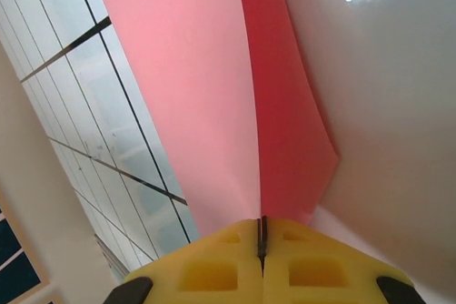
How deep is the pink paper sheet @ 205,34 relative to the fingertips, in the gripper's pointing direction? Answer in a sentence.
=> Depth-wise, along the approach, the pink paper sheet @ 205,34 lies in front of the fingers by 1.3 inches.
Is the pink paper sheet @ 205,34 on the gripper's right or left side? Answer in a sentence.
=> With the gripper as reference, the pink paper sheet @ 205,34 sits to the left.
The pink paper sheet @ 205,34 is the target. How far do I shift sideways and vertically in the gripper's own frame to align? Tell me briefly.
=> It's 0.6 inches left and 1.8 inches up.
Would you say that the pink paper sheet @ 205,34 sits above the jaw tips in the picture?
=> Yes.
